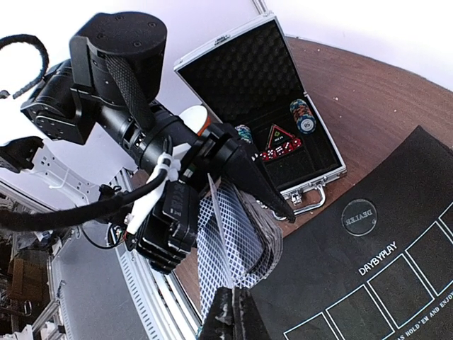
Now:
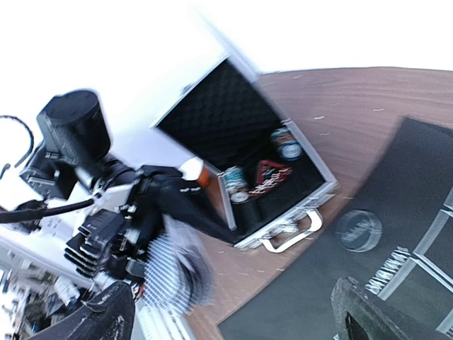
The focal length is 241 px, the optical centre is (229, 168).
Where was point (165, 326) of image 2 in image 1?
[150, 275]
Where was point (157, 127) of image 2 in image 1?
[178, 71]
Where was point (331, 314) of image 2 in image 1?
[323, 286]
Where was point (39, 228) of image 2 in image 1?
[32, 166]
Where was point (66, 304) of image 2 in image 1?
[39, 239]
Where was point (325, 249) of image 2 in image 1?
[326, 226]
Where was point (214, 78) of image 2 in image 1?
[252, 36]
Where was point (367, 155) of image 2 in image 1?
[377, 149]
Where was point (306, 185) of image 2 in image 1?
[316, 162]
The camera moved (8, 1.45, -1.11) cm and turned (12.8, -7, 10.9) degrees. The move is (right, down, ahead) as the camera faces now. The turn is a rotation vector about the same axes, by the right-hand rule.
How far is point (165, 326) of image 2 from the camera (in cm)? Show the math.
In image 1: (150, 275)
Lens distortion: too large to triangulate
Depth ≈ 45.3 cm
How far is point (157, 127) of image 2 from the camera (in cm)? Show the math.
In image 1: (178, 71)
Lens distortion: too large to triangulate
Depth ≈ 45.9 cm
